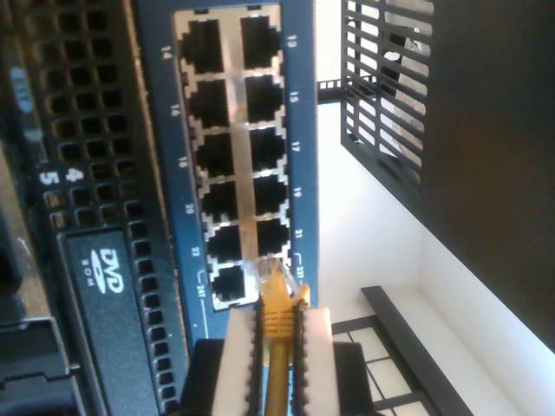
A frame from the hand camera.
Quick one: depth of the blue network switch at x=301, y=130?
roughly 14.6 cm
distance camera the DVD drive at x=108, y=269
roughly 13.8 cm
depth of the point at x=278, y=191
roughly 15.4 cm
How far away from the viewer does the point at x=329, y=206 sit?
roughly 434.8 cm
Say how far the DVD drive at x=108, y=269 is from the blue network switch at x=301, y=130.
roughly 6.3 cm
